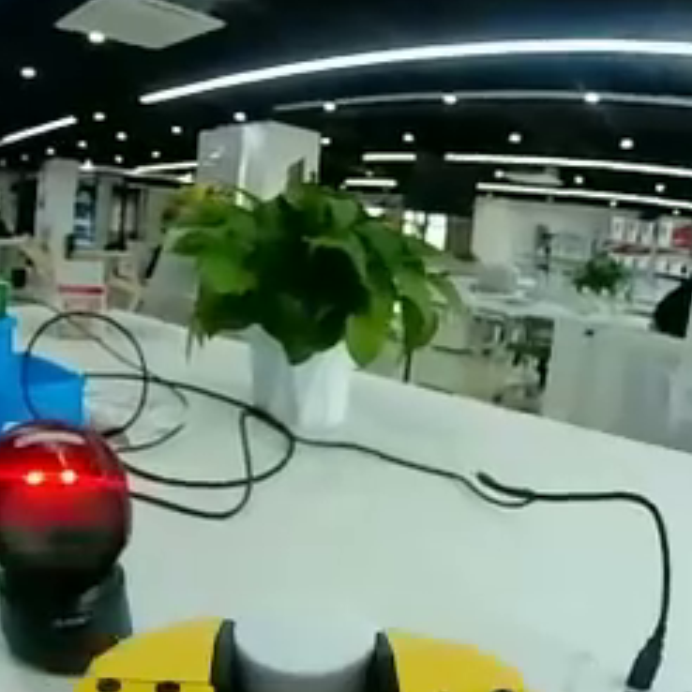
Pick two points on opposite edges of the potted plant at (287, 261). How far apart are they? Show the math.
Real size ≈ 28.6 cm
Edge pixels: (224, 191), (375, 359)
Size in the image = √((375 − 224)² + (359 − 191)²) = 226 px
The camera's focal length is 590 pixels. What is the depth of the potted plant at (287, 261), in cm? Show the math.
Depth = focal length × real size / size in the image = 590 × 28.6 / 226 = 74.7 cm
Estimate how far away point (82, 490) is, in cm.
28.0
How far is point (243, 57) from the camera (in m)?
4.495
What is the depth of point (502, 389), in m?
4.095
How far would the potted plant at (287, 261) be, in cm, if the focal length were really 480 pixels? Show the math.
Depth = focal length × real size / size in the image = 480 × 28.6 / 226 = 60.7 cm
